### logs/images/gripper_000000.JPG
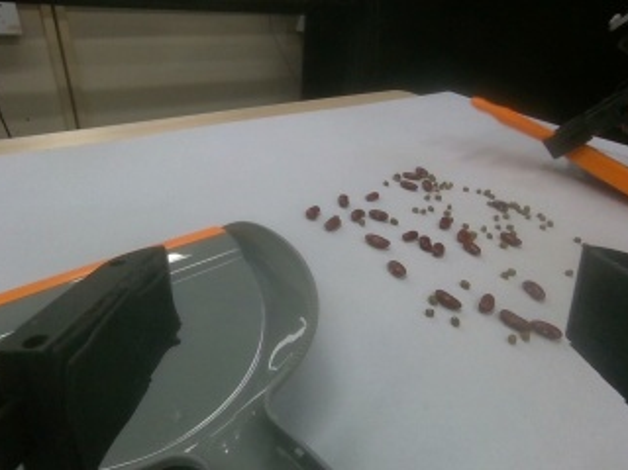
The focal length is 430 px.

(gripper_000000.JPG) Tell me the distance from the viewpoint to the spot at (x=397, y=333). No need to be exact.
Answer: 22 centimetres
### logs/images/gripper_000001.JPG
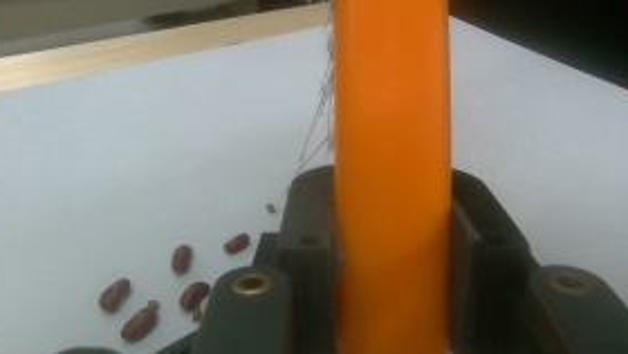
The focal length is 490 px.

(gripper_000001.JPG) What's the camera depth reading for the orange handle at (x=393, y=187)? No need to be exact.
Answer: 9 centimetres
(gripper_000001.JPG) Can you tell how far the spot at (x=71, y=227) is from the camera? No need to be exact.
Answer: 25 centimetres
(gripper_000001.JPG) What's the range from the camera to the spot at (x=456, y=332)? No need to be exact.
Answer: 8 centimetres
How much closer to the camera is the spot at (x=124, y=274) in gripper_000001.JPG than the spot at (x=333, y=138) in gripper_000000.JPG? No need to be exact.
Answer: 24 centimetres
